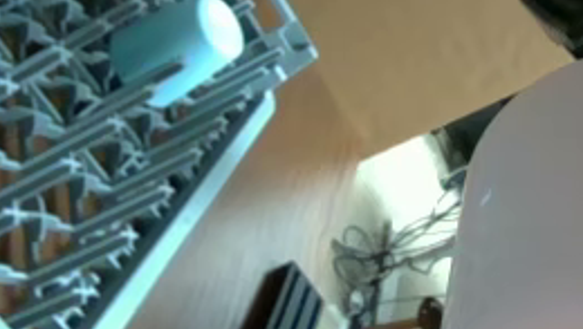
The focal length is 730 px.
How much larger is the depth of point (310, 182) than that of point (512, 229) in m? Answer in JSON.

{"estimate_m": 0.786}

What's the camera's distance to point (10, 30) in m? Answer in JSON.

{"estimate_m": 0.558}

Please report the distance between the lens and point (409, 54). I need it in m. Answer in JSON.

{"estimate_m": 0.946}

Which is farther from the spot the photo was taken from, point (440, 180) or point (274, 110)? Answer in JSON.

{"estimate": "point (440, 180)"}

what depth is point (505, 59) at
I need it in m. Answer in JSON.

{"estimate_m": 0.908}

